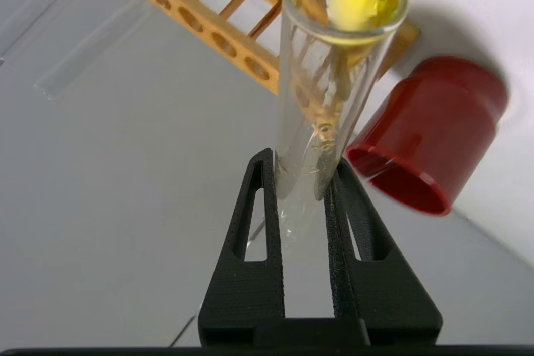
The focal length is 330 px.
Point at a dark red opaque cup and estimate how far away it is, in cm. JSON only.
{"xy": [419, 147], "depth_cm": 20.0}
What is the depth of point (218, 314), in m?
0.070
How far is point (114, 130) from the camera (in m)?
0.416
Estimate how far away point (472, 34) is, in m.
0.199
